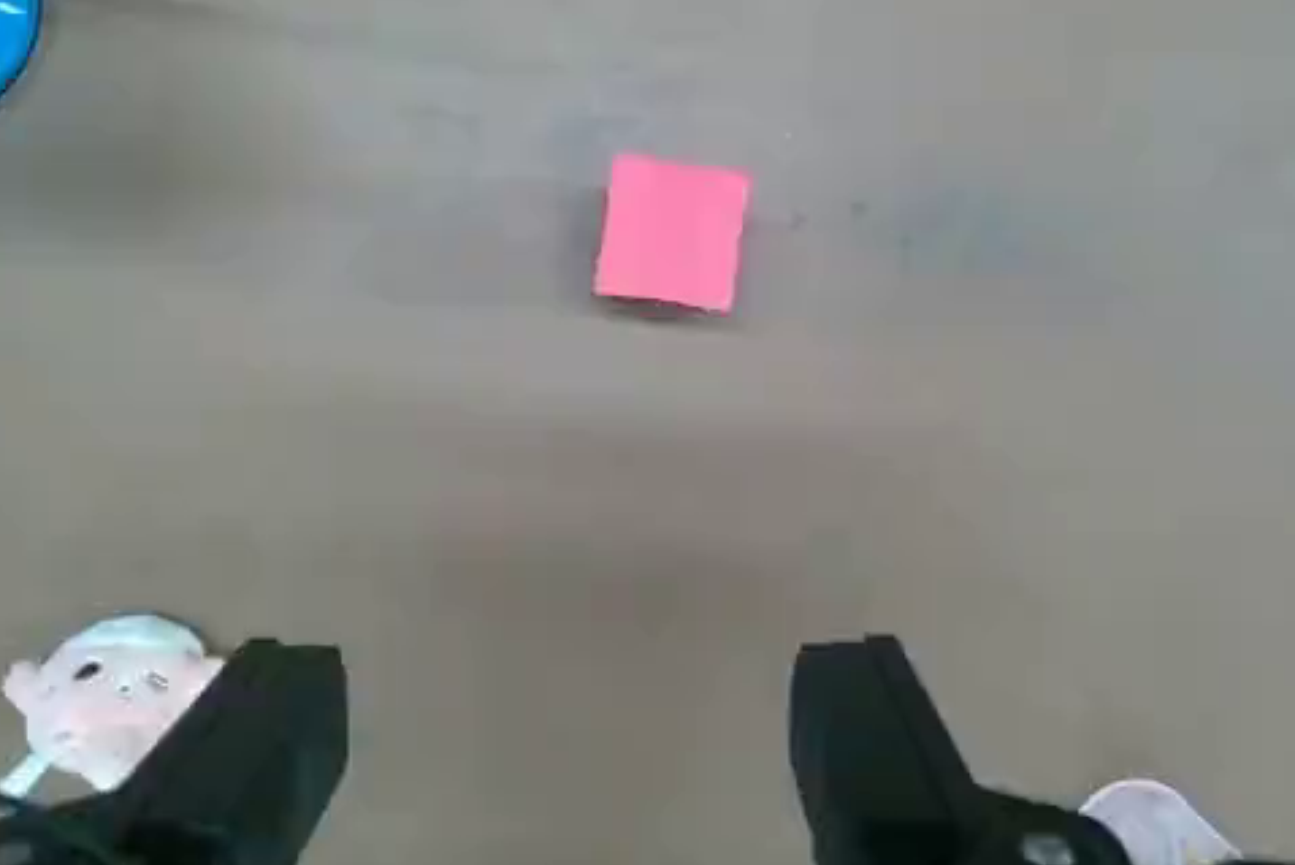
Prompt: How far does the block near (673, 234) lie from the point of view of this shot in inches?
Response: I'd estimate 17.9 in.

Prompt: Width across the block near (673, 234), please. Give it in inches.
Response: 2.4 in or so.

